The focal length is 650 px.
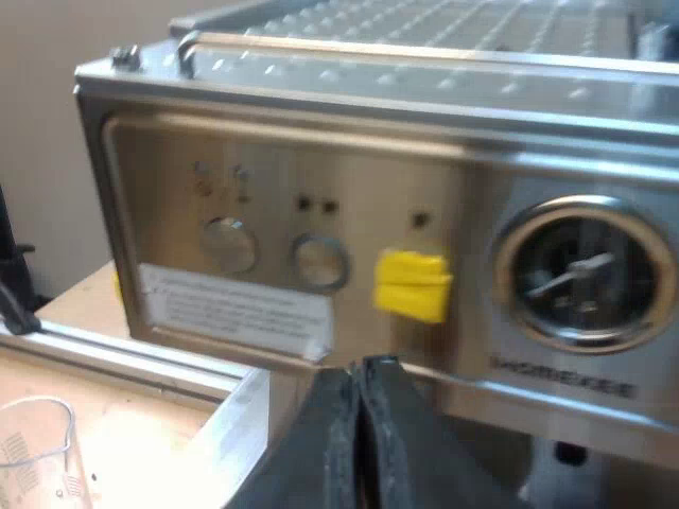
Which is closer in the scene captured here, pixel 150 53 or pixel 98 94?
pixel 98 94

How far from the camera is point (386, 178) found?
0.587 ft

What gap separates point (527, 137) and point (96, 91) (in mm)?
128

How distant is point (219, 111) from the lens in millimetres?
187

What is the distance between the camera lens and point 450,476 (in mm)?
79

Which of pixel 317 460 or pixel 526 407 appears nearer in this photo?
pixel 317 460

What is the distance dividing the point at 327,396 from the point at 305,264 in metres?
0.101

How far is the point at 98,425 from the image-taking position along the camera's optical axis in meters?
0.523

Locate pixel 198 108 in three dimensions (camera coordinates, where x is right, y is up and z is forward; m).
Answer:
(-0.043, 0.046, 0.188)

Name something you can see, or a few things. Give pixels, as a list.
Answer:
- measuring glass (37, 456)

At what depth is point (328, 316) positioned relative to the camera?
20.7cm

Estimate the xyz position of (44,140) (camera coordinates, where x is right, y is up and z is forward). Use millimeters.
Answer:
(-476, 196, 1020)

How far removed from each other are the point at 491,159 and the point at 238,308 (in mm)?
98

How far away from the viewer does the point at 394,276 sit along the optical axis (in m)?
0.188

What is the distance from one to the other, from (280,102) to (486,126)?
0.185 ft

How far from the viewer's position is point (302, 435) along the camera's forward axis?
9.2 cm

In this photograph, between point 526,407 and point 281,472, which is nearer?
point 281,472

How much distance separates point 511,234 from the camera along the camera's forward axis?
17.5cm
